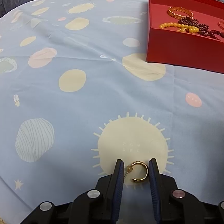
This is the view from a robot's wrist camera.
[request] The blue patterned cloth seen at (57, 114) — depth?
[A] 15.6 cm
[B] 7.9 cm
[C] 21.9 cm
[D] 11.1 cm
[reply] [A]
[request] Please tell me the depth of the spot at (132, 47) as seen from the camera.
[A] 57.2 cm
[B] 34.4 cm
[C] 20.7 cm
[reply] [C]
[request] For this image, determine the depth of the spot at (144, 222).
[A] 9.8 cm
[B] 5.1 cm
[C] 18.5 cm
[reply] [A]
[request] Can you tell me whether the spot at (180, 1) or the spot at (68, 63) is closer to the camera?
[A] the spot at (68, 63)
[B] the spot at (180, 1)
[reply] [A]
